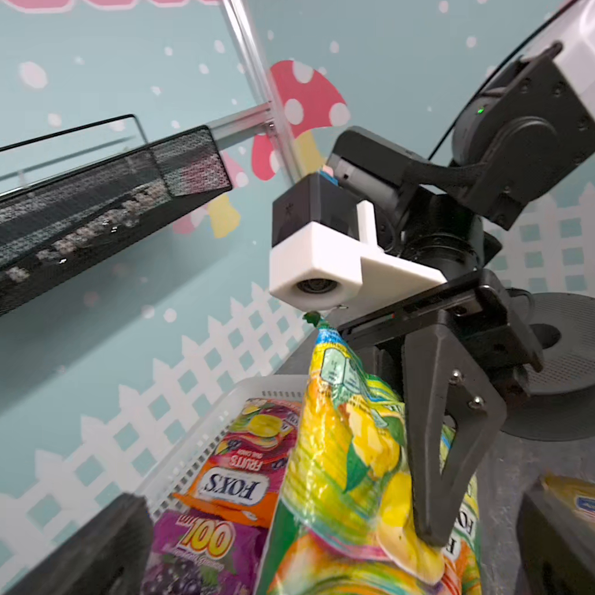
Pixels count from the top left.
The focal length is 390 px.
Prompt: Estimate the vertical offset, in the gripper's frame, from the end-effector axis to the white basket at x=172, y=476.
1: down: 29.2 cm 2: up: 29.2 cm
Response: 1

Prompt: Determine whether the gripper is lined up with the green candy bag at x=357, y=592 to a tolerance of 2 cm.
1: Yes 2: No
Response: 2

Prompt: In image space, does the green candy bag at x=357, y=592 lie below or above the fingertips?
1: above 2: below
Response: 2

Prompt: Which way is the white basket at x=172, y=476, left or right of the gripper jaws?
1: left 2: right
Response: 1

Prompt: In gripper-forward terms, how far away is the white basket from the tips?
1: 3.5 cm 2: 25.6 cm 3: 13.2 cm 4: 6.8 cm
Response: 2

